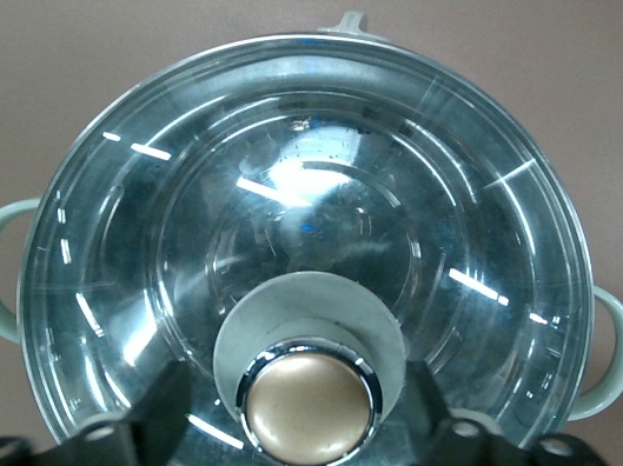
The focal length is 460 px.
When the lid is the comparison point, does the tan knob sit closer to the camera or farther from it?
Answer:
closer
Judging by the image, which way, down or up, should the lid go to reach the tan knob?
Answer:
down
